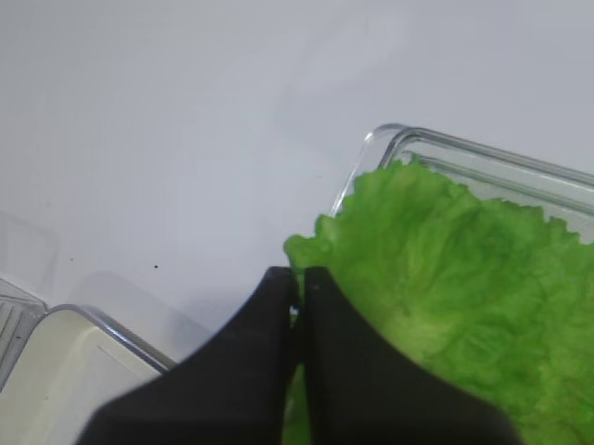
From the camera's point of view, which is nearer: the surface at column 45, row 56 or the surface at column 532, row 406? Format: JSON

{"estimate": "surface at column 532, row 406"}

Find a bright green lettuce leaf and give the pixel. Format: JSON

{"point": [445, 279]}

Which one is less deep in the scene, the surface at column 471, row 323 or the surface at column 351, row 323? Format: JSON

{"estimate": "surface at column 351, row 323"}

